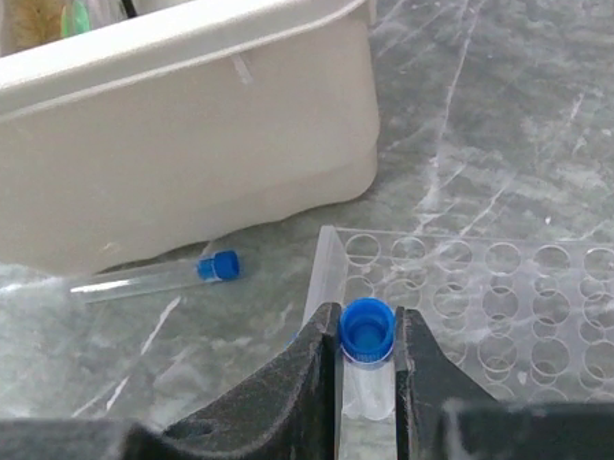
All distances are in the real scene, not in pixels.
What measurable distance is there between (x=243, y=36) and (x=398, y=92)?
0.169m

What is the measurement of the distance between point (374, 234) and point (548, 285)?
0.273 ft

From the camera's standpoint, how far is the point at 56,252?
270 millimetres

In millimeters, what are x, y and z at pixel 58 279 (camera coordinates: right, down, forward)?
(-122, 25, 316)

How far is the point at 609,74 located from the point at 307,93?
0.597 feet

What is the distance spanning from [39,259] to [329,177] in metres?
0.130

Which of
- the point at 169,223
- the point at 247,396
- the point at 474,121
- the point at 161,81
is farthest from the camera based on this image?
the point at 474,121

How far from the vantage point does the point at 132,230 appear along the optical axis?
10.50 inches

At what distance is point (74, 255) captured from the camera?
278 millimetres

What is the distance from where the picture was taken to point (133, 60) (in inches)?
6.48

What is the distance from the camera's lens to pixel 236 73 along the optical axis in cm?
18.0

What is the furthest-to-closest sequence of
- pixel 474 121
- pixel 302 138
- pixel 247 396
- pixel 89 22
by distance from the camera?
pixel 89 22 > pixel 474 121 > pixel 302 138 > pixel 247 396

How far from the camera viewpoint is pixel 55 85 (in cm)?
16.7

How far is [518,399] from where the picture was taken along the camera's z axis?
23.1 centimetres

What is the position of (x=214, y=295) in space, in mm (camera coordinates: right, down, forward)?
(-43, 31, 290)

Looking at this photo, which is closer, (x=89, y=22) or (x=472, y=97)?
(x=472, y=97)

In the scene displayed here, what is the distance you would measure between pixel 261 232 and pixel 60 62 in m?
0.147

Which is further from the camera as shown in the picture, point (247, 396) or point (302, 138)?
point (302, 138)

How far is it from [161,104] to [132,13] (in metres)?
0.199

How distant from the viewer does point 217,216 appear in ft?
0.898

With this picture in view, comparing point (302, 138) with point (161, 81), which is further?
point (302, 138)

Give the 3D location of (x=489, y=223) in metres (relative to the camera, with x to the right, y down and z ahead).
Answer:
(0.086, -0.003, 0.269)

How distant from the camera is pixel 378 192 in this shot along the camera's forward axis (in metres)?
0.293
